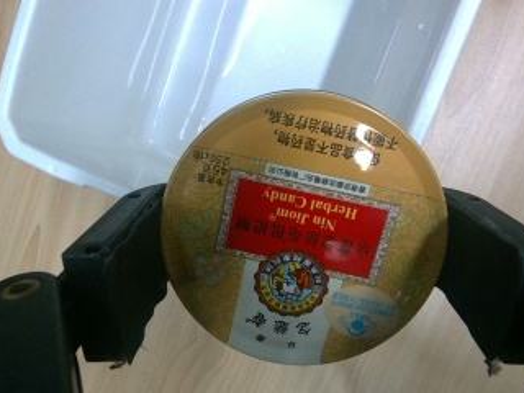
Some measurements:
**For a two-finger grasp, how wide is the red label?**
1.4 cm or so.

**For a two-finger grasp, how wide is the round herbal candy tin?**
6.9 cm or so.

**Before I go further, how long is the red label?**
My estimate is 3.6 cm.

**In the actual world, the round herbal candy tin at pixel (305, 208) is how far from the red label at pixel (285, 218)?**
Estimated: 0.5 cm.

